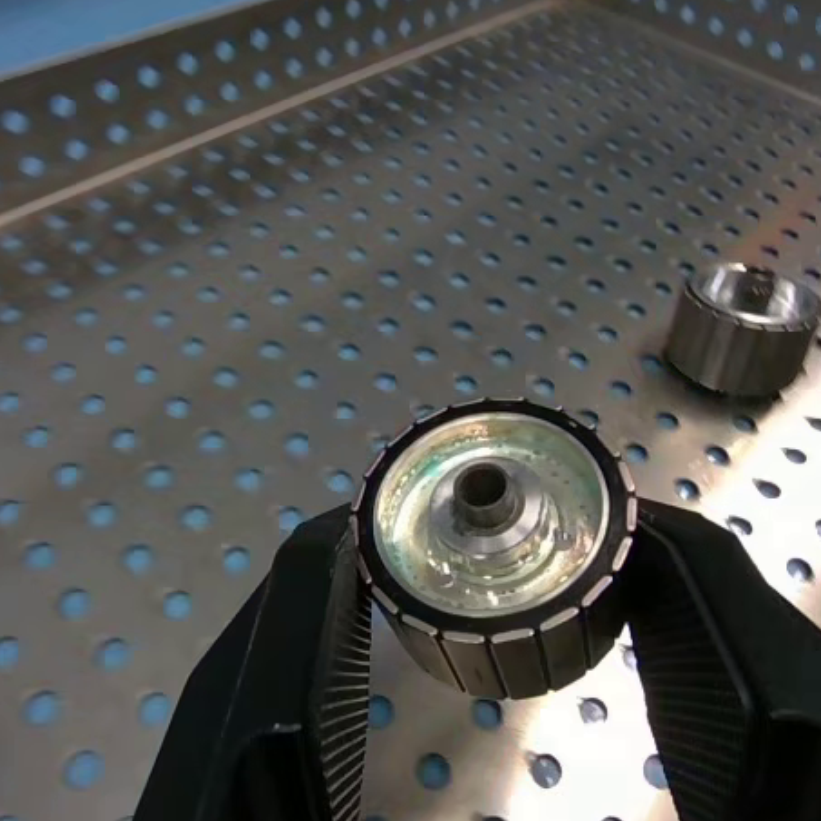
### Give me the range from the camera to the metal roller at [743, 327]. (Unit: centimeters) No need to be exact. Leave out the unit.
19

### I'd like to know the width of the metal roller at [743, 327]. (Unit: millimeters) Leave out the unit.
37

